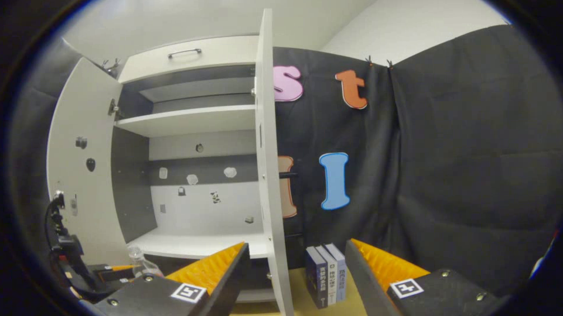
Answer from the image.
Is the spot at x=173, y=133 at a shallower depth than the spot at x=398, y=86? Reply YES or NO. -> YES
How far apart, point to point, are the spot at x=398, y=86 and the spot at x=309, y=259? -> About 106.4 centimeters
Taking 40 centimeters as the threshold, is the spot at x=202, y=206 beyond it from the camera? Reply YES or NO. -> YES
From where the camera stands, is the spot at x=243, y=81 or the spot at x=309, y=259 closer? -> The spot at x=309, y=259
